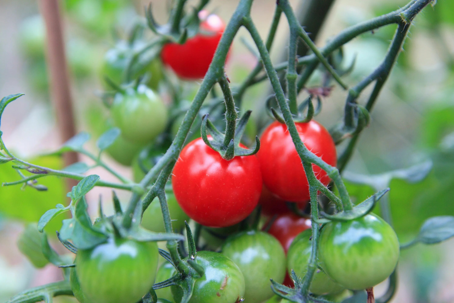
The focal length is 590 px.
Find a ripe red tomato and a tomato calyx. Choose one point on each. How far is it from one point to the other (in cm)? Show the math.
Ripe red tomato: at (215, 185), depth ~ 18.5 cm
Tomato calyx: at (354, 211), depth ~ 16.8 cm
Offset across the image ~ 4.0 cm
Depth offset = 18.5 - 16.8 = 1.7 cm
Straight-line distance = sqrt(offset across the image**2 + depth offset**2) = sqrt(4.0**2 + 1.7**2) = 4.3 cm
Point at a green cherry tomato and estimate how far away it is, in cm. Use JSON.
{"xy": [358, 251], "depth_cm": 16.3}
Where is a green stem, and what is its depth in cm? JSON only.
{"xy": [290, 122], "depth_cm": 17.5}
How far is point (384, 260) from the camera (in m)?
0.163
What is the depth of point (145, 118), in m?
0.233
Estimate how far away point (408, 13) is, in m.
0.181
